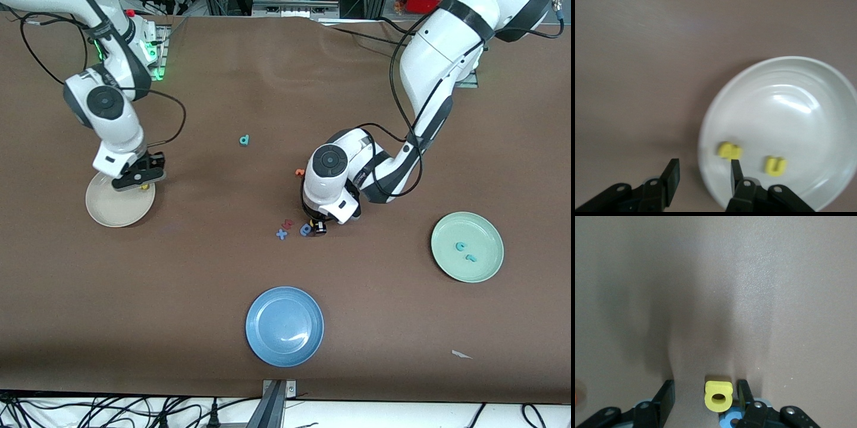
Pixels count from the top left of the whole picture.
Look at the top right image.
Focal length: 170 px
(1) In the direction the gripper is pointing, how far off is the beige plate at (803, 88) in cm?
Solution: 4.9 centimeters
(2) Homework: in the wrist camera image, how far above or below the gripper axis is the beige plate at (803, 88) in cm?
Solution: up by 7.7 centimeters
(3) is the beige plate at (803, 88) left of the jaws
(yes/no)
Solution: no
